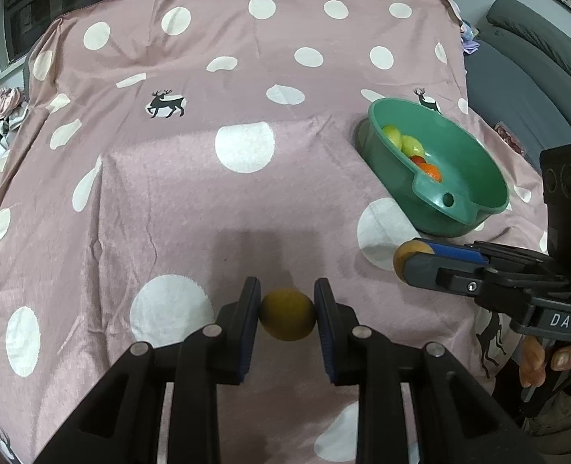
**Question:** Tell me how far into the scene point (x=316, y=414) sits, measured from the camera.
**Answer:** I'd estimate 11.7 centimetres.

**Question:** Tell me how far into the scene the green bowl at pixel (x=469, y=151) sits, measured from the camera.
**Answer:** I'd estimate 27.8 centimetres.

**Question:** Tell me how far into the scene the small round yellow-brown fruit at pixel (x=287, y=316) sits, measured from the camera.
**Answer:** I'd estimate 10.4 centimetres.

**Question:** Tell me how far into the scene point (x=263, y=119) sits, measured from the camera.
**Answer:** I'd estimate 32.2 centimetres.

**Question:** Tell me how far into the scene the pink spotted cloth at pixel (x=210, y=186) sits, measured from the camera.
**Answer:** I'd estimate 23.8 centimetres.

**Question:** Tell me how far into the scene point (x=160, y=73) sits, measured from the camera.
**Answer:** I'd estimate 38.9 centimetres.

